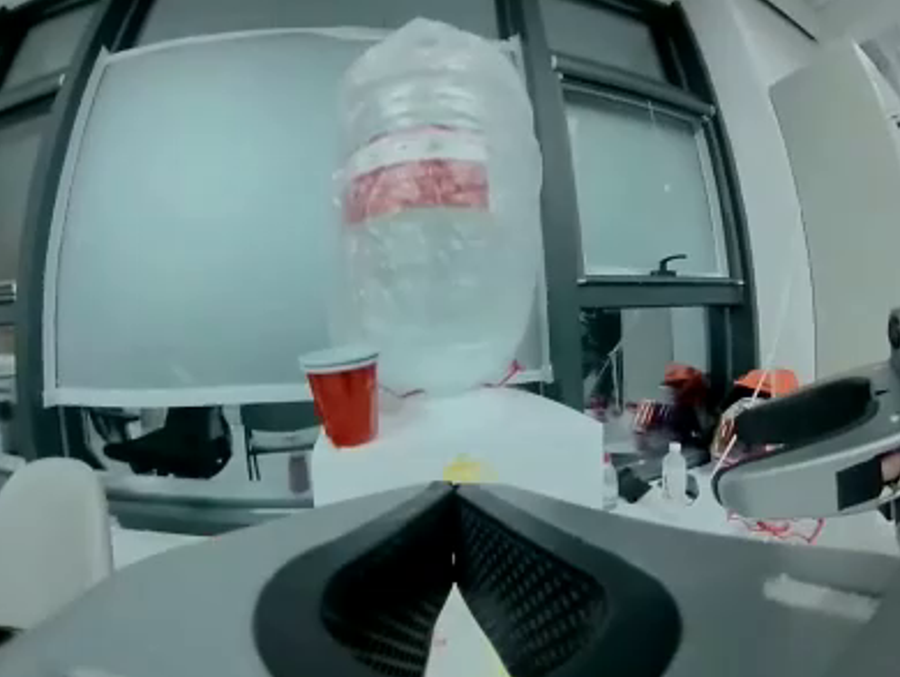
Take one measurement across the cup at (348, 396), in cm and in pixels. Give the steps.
True size: about 5.6 cm
Edges: (314, 399), (379, 394)
Apparent size = sqrt((379 - 314)^2 + (399 - 394)^2) = 65 px
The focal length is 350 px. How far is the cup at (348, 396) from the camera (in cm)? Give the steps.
Depth = focal length * true size / apparent size = 350 * 5.6 / 65 = 30.2 cm
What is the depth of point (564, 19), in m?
1.274
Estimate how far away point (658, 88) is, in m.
1.136
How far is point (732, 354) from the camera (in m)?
1.241
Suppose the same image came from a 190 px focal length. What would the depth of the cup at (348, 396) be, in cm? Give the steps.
Depth = focal length * true size / apparent size = 190 * 5.6 / 65 = 16.4 cm
